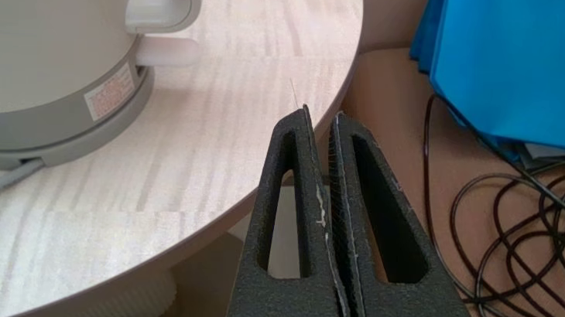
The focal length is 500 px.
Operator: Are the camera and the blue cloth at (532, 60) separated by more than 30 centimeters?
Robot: yes
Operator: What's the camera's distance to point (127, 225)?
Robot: The camera is 27.9 centimeters from point (127, 225).
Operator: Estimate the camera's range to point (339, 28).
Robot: It's about 38.0 centimeters away.
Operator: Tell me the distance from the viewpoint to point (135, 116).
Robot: Roughly 32.5 centimeters.
